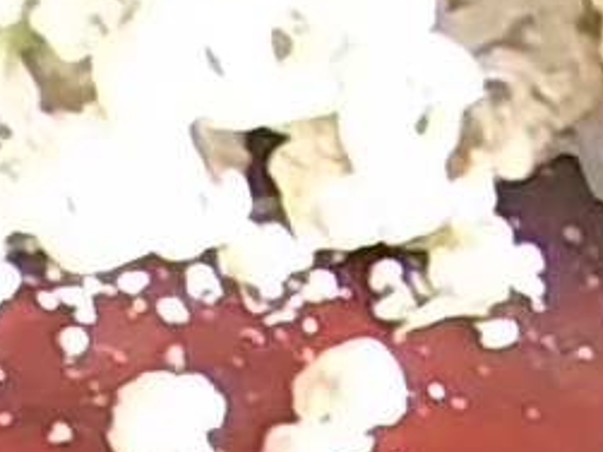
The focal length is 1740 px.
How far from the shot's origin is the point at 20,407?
657mm

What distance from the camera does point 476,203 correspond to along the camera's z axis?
0.728 m

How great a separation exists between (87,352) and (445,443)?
0.143 metres

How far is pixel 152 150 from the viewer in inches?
27.71

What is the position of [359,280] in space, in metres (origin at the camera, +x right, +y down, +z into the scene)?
(0.023, 0.022, 0.716)

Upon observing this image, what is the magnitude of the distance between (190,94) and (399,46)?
82 mm

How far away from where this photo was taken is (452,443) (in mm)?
666

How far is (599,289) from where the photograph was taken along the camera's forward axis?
0.727 m

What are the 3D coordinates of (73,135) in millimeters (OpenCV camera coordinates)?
(-89, -35, 678)

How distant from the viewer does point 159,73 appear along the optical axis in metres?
0.666

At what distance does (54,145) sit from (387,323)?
15.1cm

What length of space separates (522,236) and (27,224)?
0.204 meters

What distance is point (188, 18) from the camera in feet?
2.154

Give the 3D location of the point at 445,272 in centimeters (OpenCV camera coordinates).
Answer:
(5.8, 1.9, 71.5)

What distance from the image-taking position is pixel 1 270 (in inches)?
27.62

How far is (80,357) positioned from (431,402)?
0.137 m

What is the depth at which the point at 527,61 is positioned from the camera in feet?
2.375

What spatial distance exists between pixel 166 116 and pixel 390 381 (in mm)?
134
